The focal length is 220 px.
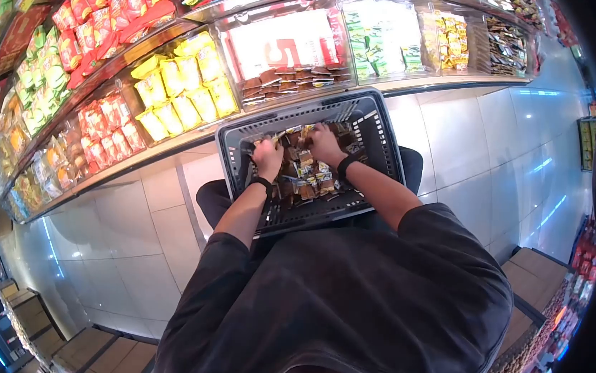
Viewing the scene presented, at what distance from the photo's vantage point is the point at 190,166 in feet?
3.703

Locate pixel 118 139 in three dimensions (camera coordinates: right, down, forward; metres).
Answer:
(-0.537, -0.144, 0.489)

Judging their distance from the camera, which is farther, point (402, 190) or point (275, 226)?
point (275, 226)

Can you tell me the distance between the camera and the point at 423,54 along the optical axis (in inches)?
21.09

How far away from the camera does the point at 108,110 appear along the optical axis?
1.396 ft

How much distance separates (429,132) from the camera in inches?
44.39

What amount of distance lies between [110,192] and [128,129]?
953 mm

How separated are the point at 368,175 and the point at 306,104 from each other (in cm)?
25.2

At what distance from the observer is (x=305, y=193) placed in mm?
705

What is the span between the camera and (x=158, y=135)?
51.4 centimetres

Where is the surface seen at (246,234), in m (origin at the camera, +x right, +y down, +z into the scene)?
(-0.101, 0.097, 0.423)

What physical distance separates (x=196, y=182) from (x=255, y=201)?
813 millimetres

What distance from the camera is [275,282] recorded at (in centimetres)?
27.3

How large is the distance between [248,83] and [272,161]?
0.224 metres

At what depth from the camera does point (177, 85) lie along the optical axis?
17.83 inches

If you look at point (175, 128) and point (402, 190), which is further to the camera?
point (175, 128)

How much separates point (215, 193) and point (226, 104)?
0.290 meters

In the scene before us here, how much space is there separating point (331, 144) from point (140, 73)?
0.571 meters

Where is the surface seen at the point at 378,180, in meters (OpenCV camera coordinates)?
(0.175, -0.012, 0.452)

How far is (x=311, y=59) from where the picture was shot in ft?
1.806
